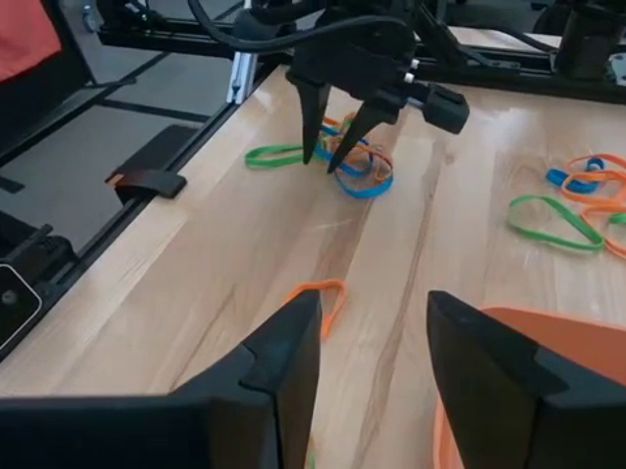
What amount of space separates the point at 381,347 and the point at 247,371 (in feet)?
0.677

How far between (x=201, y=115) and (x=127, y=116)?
0.365 meters

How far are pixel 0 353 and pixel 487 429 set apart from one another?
296mm

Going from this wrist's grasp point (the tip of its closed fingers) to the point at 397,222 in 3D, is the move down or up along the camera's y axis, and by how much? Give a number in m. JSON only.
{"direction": "up", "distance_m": 0.029}

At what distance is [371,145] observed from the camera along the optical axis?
1.357ft

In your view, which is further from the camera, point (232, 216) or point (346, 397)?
point (232, 216)

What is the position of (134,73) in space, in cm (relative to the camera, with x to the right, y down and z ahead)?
(-98.0, -89.0, 239.5)

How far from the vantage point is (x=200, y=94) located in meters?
2.196

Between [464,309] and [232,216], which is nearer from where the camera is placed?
[464,309]

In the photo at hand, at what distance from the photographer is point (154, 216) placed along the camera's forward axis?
35.8 cm

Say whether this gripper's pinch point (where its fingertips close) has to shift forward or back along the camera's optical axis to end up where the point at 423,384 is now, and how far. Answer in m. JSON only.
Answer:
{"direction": "forward", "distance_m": 0.131}

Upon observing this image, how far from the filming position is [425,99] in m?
0.311

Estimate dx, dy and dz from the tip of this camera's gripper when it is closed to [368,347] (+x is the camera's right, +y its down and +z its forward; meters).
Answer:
(0.018, 0.050, 0.151)

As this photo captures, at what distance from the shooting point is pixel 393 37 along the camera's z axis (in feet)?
0.934

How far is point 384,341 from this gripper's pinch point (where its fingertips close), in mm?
162

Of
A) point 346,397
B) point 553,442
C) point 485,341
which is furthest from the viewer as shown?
point 346,397

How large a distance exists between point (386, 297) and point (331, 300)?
0.037 m

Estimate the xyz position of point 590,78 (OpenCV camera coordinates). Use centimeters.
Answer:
(30.2, -17.0, 44.4)

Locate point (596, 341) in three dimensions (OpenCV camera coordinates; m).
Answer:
(0.136, 0.052, 0.195)

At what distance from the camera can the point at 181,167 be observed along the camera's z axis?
40.5 centimetres

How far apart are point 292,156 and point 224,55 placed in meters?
0.254

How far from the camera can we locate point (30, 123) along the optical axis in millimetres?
1984

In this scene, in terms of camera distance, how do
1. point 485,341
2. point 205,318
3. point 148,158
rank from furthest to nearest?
point 148,158 → point 205,318 → point 485,341

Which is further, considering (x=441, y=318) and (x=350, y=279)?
(x=350, y=279)

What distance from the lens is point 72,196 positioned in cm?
166.0

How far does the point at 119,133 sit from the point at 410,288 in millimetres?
1981

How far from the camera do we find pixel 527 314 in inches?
7.83
